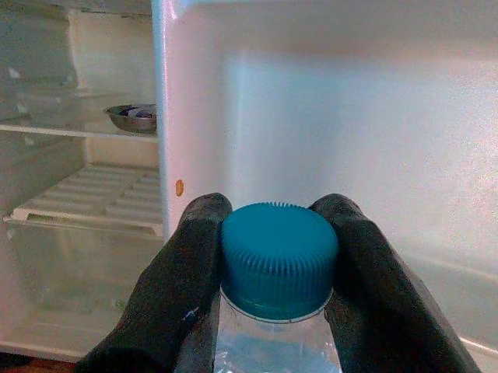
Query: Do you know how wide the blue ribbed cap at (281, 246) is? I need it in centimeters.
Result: Around 2.6 cm
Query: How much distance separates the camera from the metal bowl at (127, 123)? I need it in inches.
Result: Around 18.5 in
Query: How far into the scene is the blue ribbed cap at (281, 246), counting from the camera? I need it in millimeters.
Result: Around 70 mm
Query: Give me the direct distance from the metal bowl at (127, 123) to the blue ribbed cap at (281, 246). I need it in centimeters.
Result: Around 45.4 cm
